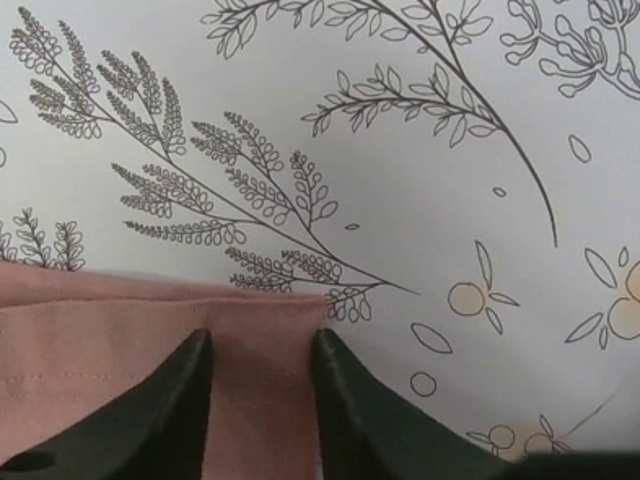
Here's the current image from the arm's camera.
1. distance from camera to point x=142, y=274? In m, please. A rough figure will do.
approx. 0.15 m
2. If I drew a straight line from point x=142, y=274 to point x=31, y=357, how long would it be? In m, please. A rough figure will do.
approx. 0.03 m
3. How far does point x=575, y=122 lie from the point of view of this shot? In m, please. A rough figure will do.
approx. 0.15 m
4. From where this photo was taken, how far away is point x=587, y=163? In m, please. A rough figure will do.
approx. 0.15 m
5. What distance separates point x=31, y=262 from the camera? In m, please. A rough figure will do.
approx. 0.15 m
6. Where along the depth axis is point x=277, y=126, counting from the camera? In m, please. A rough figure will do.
approx. 0.15 m
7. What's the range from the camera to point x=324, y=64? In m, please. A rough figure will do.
approx. 0.15 m
